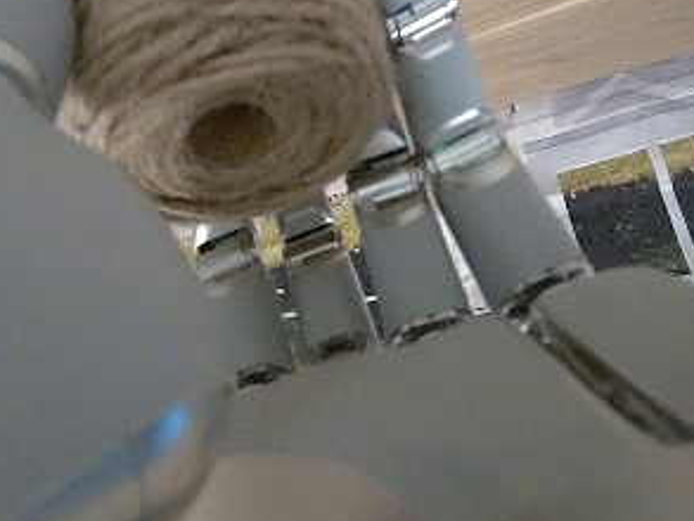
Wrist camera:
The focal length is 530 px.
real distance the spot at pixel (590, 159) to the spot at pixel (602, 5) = 16.4cm
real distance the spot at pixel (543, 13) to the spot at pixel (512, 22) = 2.3cm
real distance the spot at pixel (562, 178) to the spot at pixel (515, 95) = 9.4cm
